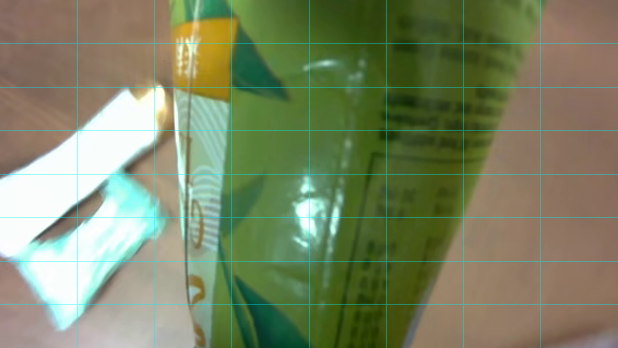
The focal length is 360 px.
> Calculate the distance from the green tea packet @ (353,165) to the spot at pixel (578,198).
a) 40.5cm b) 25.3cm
a
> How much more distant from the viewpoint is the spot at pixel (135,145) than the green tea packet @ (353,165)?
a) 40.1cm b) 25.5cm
b
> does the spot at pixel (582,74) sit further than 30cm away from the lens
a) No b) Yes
b
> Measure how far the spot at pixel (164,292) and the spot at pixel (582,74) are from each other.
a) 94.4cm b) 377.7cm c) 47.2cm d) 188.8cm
c
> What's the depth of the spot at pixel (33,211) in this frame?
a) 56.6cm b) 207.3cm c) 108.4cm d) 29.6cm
d
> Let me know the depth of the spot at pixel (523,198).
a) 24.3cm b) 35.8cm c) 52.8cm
b
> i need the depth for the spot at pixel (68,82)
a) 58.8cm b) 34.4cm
b
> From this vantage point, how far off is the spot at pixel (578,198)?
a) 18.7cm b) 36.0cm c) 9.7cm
b
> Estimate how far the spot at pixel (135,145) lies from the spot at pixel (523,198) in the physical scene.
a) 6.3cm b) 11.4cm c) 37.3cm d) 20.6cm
c
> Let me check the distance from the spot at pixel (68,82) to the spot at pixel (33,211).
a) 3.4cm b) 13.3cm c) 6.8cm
b
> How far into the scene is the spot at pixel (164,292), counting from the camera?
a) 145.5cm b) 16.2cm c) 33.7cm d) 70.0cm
c
